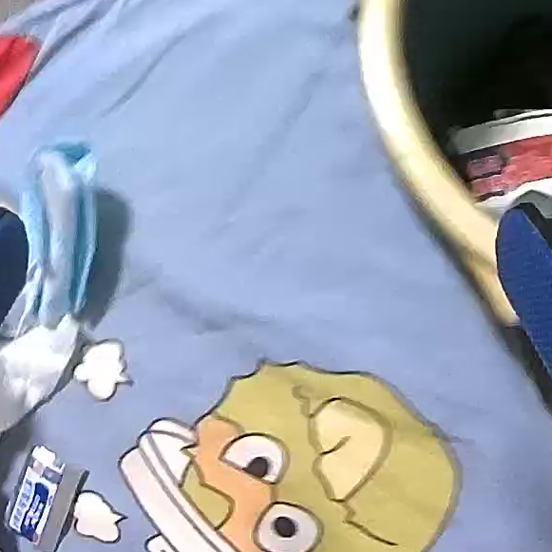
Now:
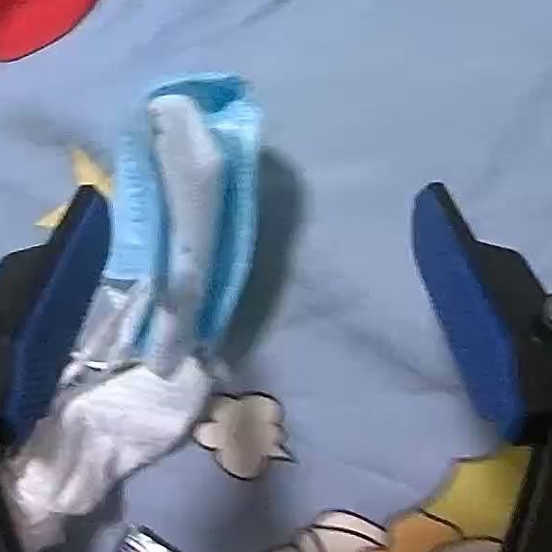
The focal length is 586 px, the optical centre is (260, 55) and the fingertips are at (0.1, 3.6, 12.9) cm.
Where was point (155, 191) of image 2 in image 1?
[40, 207]
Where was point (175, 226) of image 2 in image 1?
[52, 226]
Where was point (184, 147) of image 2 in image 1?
[54, 179]
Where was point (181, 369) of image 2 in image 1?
[62, 322]
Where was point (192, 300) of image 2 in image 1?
[64, 276]
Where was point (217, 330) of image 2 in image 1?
[79, 297]
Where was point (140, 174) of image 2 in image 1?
[32, 199]
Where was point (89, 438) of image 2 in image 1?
[7, 381]
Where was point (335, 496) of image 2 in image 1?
[161, 408]
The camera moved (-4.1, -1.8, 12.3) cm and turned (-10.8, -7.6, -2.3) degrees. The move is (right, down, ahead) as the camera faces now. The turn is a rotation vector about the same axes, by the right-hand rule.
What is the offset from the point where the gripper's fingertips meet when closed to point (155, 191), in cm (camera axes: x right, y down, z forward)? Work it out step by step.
Same point in image 1: (40, 207)
Lens distortion: too large to triangulate
Estimated depth ~ 14.5 cm
Right of the camera ~ -2.7 cm
Down from the camera ~ 3.5 cm
Offset = (right, down, depth) - fingertips = (-2.7, 3.5, 14.5) - (0.1, 3.6, 12.9) = (-2.8, -0.1, 1.6) cm
Is that point where the fingertips would close? no
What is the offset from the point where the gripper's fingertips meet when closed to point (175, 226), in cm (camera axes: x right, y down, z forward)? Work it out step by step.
Same point in image 1: (52, 226)
Lens distortion: too large to triangulate
Estimated depth ~ 14.4 cm
Right of the camera ~ -2.2 cm
Down from the camera ~ 4.4 cm
Offset = (right, down, depth) - fingertips = (-2.2, 4.4, 14.4) - (0.1, 3.6, 12.9) = (-2.3, 0.8, 1.5) cm
Is that point where the fingertips would close? maybe
